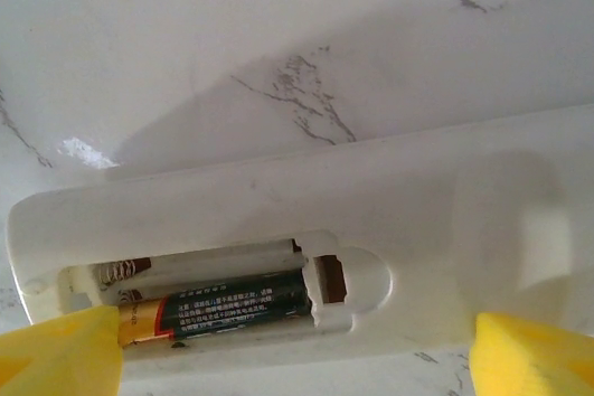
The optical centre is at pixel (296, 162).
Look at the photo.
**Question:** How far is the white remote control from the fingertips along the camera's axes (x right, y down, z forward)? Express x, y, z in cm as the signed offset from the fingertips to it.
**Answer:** 2.1, -3.0, -0.8

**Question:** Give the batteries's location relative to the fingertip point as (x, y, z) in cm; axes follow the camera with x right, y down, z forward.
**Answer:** -1.7, -0.5, 0.2

